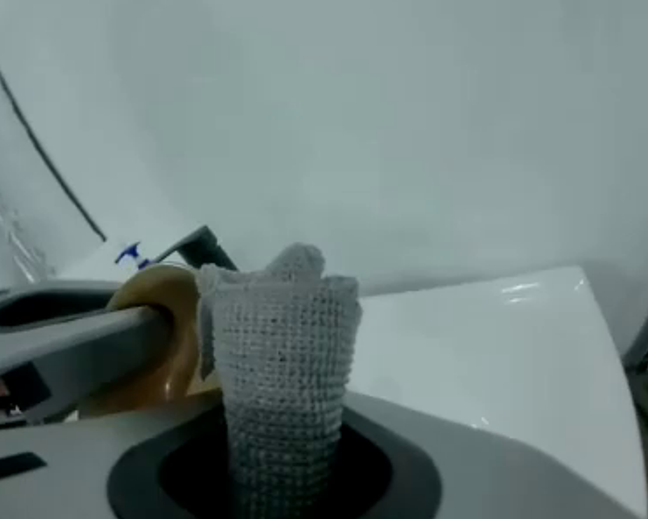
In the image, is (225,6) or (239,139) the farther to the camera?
(239,139)

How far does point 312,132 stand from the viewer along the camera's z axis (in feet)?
0.80

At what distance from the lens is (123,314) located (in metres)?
0.09

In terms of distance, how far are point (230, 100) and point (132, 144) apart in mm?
213

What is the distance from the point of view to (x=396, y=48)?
0.17 metres

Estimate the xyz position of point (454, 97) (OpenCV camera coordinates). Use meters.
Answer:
(0.110, -0.129, 0.186)

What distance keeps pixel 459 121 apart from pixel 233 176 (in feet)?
0.83

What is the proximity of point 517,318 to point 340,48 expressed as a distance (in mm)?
288

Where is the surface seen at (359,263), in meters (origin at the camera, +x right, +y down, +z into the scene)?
(0.044, 0.006, 0.325)

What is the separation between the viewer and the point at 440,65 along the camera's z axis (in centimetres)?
17.4

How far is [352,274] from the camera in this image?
1.114ft

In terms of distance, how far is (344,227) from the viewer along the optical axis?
30.1 cm

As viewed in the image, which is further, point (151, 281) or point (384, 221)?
point (384, 221)

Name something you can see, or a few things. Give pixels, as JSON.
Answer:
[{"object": "grey knitted cloth", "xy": [277, 390]}, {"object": "bowl", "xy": [184, 358]}]

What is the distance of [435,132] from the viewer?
20.9 cm

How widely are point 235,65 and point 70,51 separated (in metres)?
0.34

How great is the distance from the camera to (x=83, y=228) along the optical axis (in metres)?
0.49

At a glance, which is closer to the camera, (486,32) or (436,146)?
(486,32)
